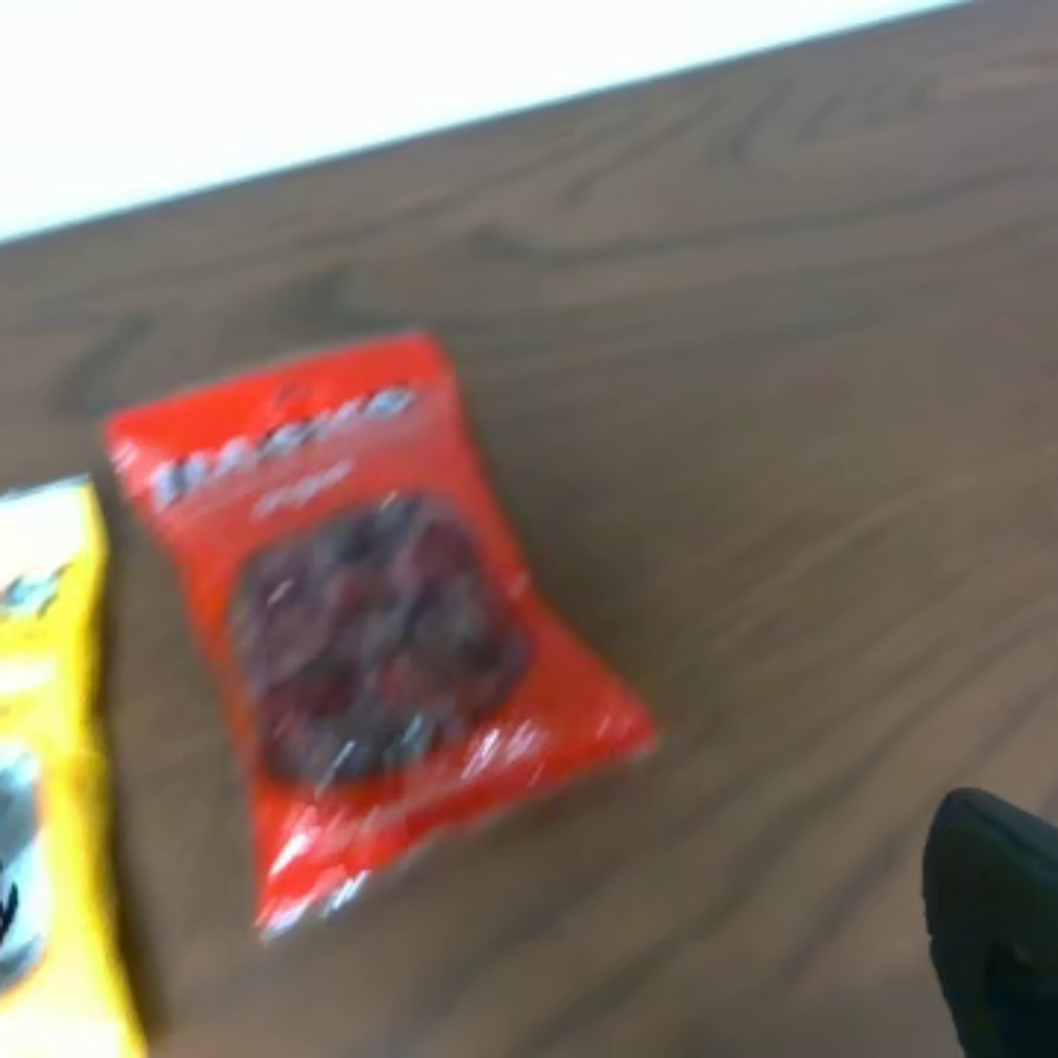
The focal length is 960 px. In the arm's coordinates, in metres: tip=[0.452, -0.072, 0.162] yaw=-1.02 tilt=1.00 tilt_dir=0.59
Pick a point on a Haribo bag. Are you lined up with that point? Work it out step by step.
Haribo bag: pixel (427, 703)
Spot straight below the gripper: (486, 1029)
Error right in the picture ≈ -0.013 m
Error up in the picture ≈ 0.074 m
Picture right, in the arm's axes = (cos(yaw), sin(yaw)) = (cos(-1.02), sin(-1.02)) = (0.523, -0.852)
Picture up, in the arm's axes = (-sin(yaw), cos(yaw)) = (0.852, 0.523)
Move = error right × picture right + error up × picture up = -0.013 × (0.523, -0.852) + 0.074 × (0.852, 0.523) = (0.056, 0.050) m
New position = tip + move = (0.452, -0.072) + (0.056, 0.050) = (0.508, -0.022) m
Length of the move = √(0.056² + 0.050²) = 0.075 m
Lined up (within 0.02 m)? 0.075 ≥ 0.02, so no
